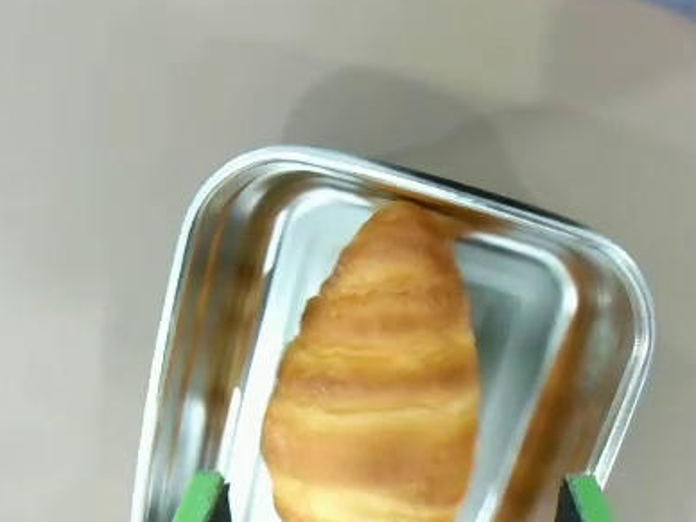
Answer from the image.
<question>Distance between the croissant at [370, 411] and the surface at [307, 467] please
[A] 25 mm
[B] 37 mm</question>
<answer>[A] 25 mm</answer>
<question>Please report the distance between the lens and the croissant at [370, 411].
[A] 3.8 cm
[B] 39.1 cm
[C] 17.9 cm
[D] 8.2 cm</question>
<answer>[C] 17.9 cm</answer>
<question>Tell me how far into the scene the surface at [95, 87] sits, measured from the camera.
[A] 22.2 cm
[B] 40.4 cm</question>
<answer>[A] 22.2 cm</answer>
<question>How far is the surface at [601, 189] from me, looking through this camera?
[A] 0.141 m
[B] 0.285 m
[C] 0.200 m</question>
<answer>[C] 0.200 m</answer>
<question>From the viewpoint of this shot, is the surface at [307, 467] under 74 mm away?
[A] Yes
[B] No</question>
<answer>[B] No</answer>
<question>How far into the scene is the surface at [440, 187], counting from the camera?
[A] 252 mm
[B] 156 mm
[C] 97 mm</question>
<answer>[B] 156 mm</answer>
